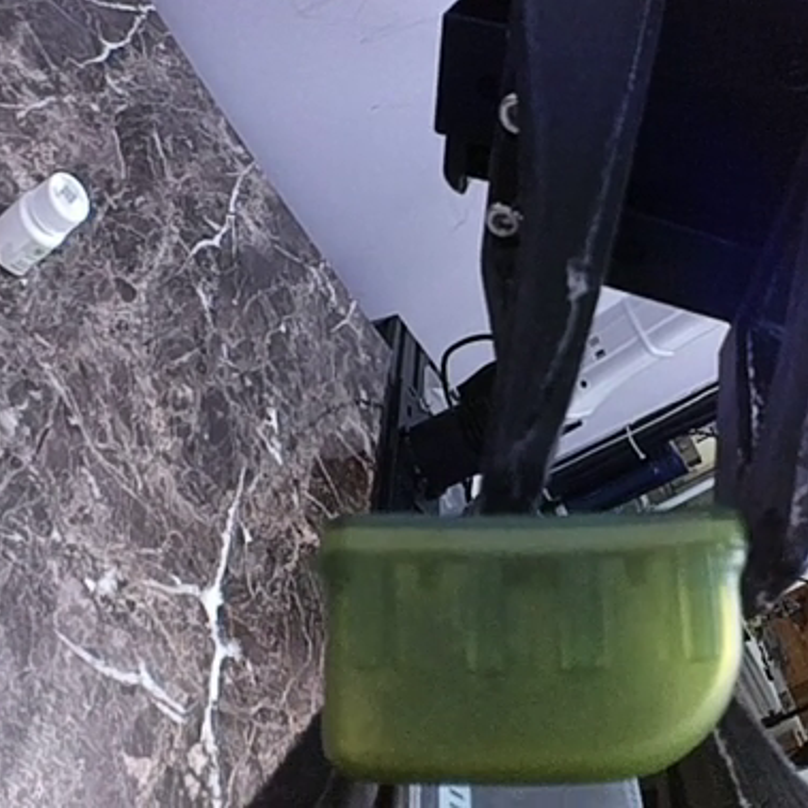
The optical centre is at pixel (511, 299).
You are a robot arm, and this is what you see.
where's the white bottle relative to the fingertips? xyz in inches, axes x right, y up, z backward (-8.3, 3.5, -7.3)
